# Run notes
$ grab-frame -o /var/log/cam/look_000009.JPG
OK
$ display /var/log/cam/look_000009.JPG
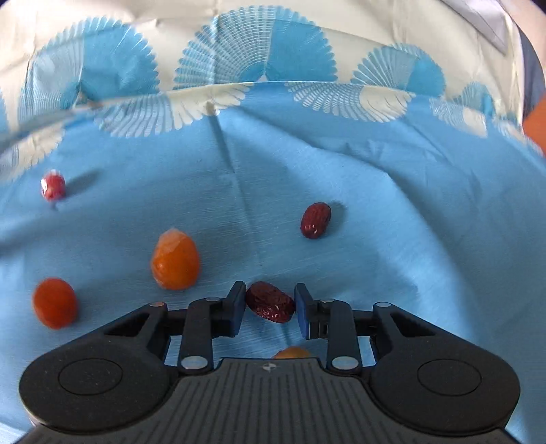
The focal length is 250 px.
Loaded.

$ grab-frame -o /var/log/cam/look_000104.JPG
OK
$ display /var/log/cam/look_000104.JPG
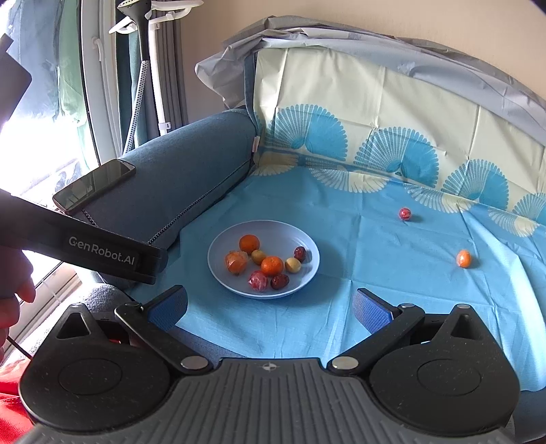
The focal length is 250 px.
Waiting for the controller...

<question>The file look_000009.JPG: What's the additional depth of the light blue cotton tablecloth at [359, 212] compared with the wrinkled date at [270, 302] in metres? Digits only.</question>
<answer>0.074</answer>
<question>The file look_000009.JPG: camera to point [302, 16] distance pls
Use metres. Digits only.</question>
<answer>0.300</answer>
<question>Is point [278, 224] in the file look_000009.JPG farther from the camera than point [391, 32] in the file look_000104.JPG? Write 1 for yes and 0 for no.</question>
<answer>0</answer>
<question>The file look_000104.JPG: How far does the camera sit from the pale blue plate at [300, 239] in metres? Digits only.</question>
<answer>0.492</answer>
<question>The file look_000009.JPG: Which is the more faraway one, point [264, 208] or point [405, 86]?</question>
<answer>point [405, 86]</answer>
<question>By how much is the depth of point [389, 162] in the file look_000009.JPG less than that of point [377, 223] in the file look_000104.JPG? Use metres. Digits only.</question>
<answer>0.307</answer>
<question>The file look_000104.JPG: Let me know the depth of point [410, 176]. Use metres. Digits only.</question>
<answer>0.681</answer>
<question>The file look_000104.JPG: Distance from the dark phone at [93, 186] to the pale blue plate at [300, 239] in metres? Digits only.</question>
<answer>0.395</answer>
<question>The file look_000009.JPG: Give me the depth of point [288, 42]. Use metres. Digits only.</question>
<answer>0.325</answer>
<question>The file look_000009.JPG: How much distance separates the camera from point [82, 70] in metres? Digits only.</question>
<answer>0.254</answer>
